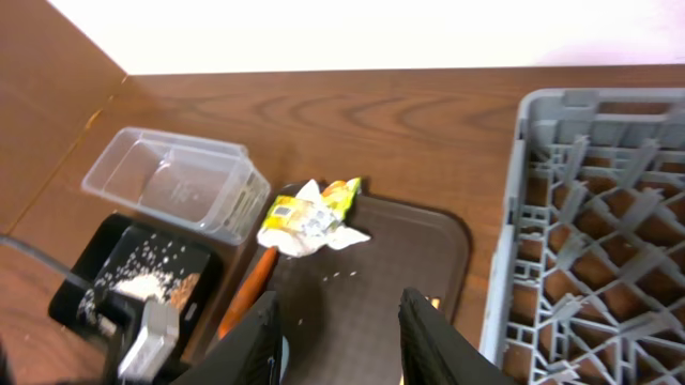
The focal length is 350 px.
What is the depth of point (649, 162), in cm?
34.1
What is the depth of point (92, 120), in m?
0.894
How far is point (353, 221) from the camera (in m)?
0.481
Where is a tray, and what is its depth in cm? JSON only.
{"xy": [338, 288], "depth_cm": 44.2}
